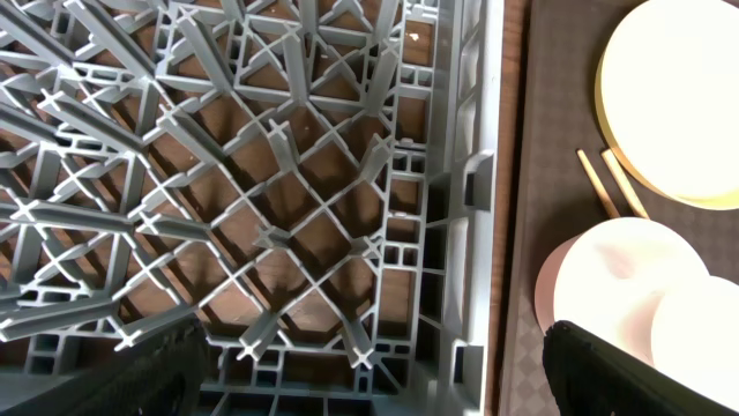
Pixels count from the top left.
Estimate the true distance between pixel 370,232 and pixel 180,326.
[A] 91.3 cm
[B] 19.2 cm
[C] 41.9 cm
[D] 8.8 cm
B
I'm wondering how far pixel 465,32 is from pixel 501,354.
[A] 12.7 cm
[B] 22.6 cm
B
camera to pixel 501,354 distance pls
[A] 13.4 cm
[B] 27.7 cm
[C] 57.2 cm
B
